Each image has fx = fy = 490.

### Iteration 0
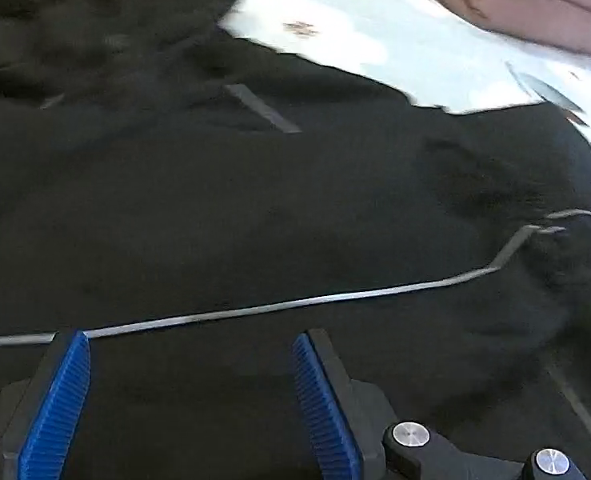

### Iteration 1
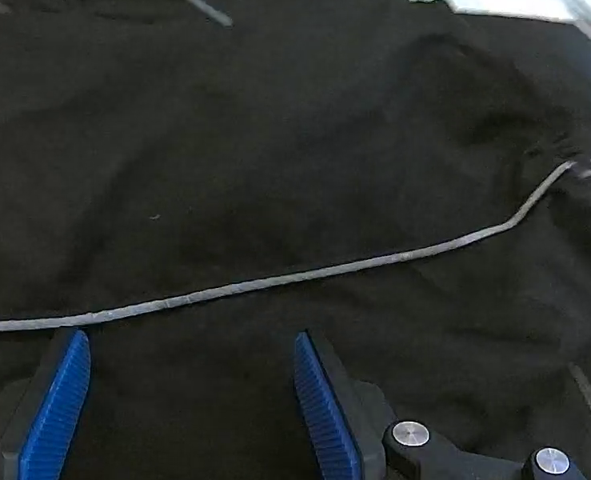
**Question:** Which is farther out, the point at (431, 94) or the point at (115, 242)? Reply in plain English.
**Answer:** The point at (431, 94) sits farther back.

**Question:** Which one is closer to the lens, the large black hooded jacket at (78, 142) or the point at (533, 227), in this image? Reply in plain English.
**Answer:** Closer: the large black hooded jacket at (78, 142)

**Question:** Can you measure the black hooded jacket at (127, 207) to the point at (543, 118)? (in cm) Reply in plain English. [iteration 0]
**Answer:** Straight line: 37.3 cm.

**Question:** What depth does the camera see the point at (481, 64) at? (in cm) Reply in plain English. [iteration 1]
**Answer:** Approximately 21.3 cm.

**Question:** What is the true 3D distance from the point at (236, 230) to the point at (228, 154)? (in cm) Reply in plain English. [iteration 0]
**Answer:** My estimate is 5.2 cm.

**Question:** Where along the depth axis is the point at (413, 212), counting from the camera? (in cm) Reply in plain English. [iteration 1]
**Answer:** It's roughly 16.0 cm from the lens.

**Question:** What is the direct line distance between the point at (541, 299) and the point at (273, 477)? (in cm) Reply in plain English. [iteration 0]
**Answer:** My estimate is 18.1 cm.

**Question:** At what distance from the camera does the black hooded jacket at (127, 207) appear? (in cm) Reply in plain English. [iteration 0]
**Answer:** Estimated at 20.4 cm.

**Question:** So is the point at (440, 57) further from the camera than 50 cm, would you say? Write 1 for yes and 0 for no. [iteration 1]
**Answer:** 0

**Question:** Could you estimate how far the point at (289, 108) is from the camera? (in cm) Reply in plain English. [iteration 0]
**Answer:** It's roughly 32.0 cm from the lens.

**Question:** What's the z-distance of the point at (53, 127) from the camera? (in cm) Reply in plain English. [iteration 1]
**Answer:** Estimated at 13.1 cm.

